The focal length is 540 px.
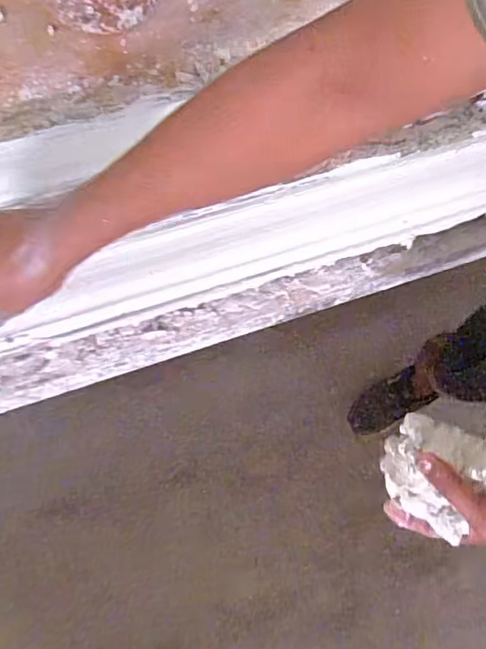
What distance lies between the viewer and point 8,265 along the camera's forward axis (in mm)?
448

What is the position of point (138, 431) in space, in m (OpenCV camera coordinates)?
(-0.231, 0.238, 1.421)

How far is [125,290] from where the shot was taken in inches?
22.84

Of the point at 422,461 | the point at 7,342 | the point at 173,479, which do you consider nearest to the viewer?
the point at 422,461

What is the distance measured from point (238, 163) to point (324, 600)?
126.2 cm

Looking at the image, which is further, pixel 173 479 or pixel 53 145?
pixel 173 479

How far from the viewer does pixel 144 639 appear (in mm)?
1348

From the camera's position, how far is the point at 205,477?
1.42 meters

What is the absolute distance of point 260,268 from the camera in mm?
573

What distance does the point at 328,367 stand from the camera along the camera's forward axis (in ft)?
4.79

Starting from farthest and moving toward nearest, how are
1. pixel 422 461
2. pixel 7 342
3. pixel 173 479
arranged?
pixel 173 479 > pixel 7 342 > pixel 422 461

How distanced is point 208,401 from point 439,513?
1049 mm

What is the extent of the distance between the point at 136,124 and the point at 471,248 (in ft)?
1.37

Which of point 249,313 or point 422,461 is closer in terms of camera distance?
point 422,461

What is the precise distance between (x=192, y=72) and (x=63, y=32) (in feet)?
0.57

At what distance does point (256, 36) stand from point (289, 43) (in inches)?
17.08

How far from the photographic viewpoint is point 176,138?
0.37 m

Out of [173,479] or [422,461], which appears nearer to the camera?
[422,461]

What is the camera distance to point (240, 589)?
1384mm

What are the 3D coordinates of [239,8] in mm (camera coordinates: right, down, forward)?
(-3, -436, 699)

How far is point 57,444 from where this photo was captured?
4.571 ft

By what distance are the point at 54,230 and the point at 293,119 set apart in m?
0.20

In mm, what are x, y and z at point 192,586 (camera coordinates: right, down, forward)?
(-92, 576, 1381)
